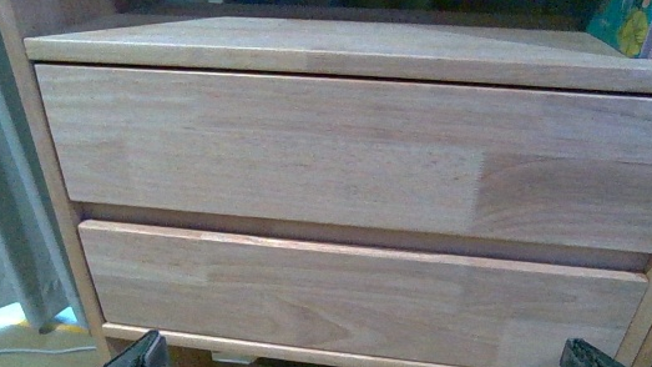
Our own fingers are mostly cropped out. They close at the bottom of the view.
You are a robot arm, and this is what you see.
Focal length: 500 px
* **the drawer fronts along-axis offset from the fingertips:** 32.0 centimeters
